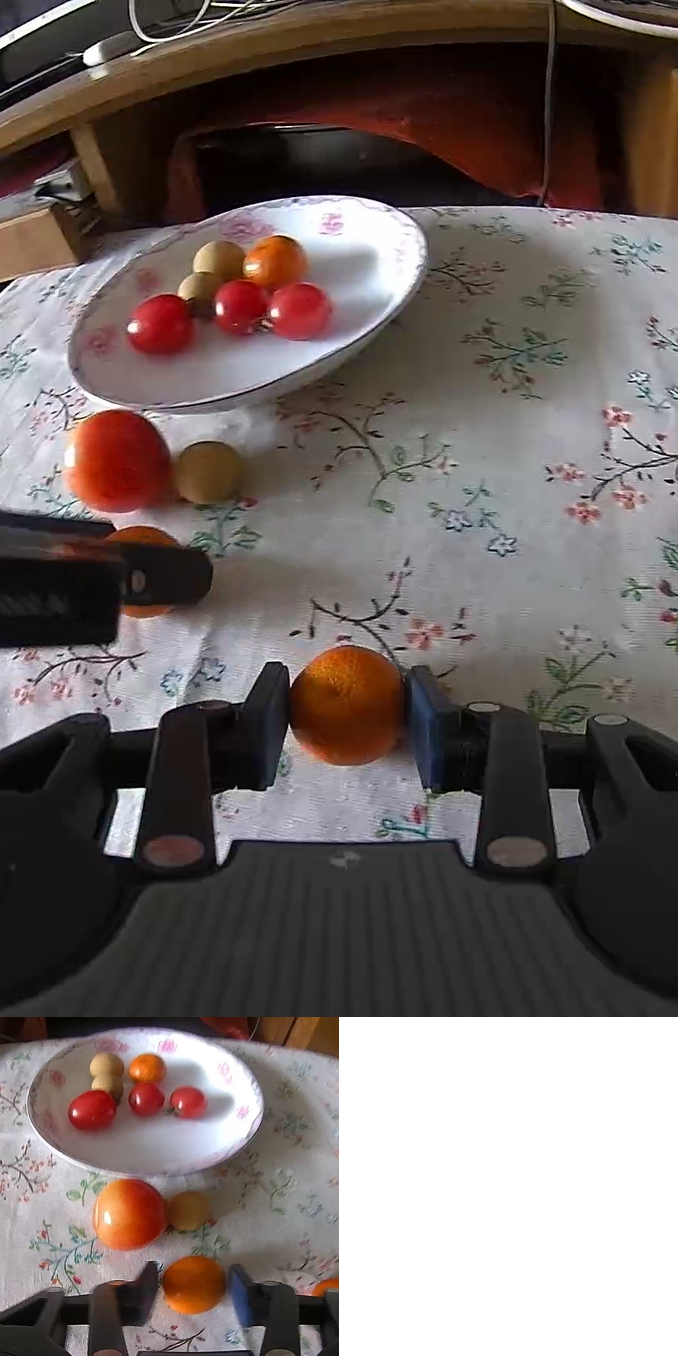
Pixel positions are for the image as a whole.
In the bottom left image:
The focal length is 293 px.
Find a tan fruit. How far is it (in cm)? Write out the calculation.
Pixel: (188, 1210)
Edge pixels: (186, 1191), (191, 1230)
Apparent size = √((191 - 186)² + (1230 - 1191)²) = 39 px
Actual size ≈ 2.5 cm
Distance = focal length × actual size / apparent size = 293 × 2.5 / 39 = 18.8 cm
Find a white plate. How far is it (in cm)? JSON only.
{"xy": [236, 1134], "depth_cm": 21.1}
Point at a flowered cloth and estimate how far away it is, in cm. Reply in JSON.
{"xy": [314, 1181], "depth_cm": 22.9}
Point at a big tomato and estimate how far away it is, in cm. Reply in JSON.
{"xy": [129, 1214], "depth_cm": 14.8}
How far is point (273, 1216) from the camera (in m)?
0.207
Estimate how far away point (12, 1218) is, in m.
0.167
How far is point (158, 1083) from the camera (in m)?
0.233
